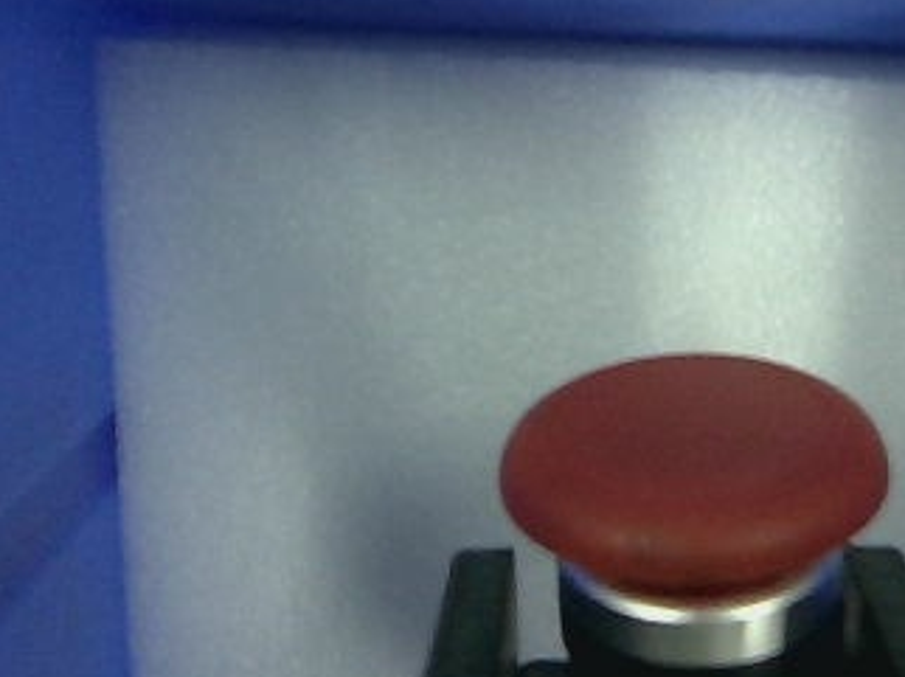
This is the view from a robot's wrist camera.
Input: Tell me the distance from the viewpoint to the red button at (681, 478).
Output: 13.4 centimetres from the camera.
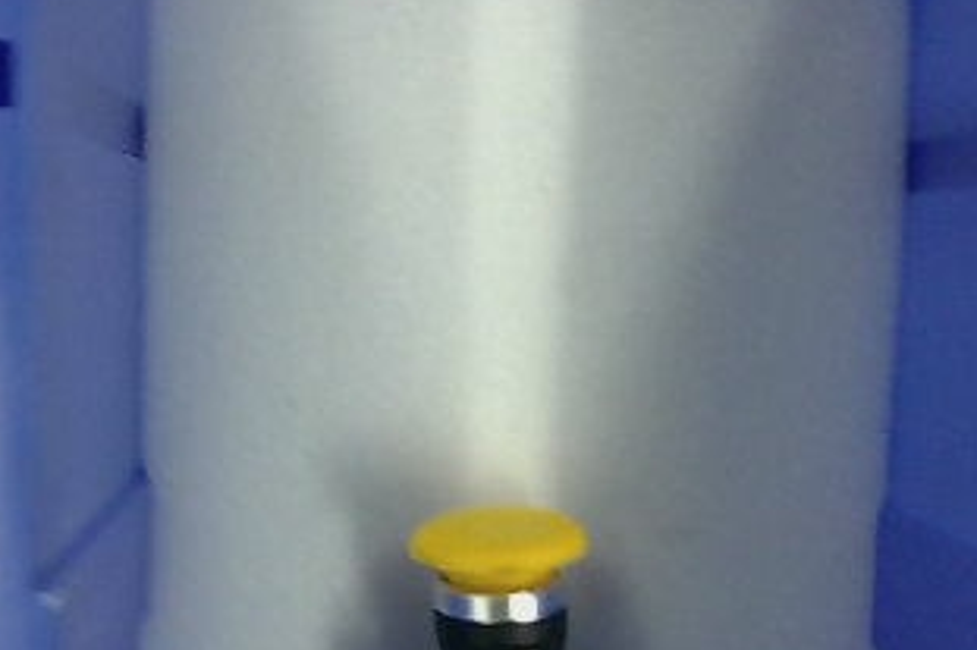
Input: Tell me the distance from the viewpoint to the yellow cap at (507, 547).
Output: 32.4 centimetres from the camera.
